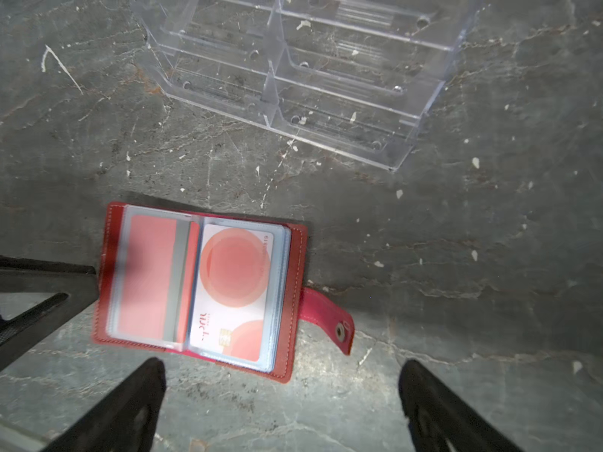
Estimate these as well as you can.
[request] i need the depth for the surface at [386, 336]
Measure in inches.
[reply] 6.9 inches from the camera.
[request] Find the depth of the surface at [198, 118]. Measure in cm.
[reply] About 20.4 centimeters.
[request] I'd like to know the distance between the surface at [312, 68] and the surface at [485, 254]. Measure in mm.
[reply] 171 millimeters
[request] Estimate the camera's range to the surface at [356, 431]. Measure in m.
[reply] Estimated at 0.175 meters.
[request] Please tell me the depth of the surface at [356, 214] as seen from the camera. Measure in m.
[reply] It's roughly 0.184 meters from the lens.
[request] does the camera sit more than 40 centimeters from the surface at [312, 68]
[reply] No.
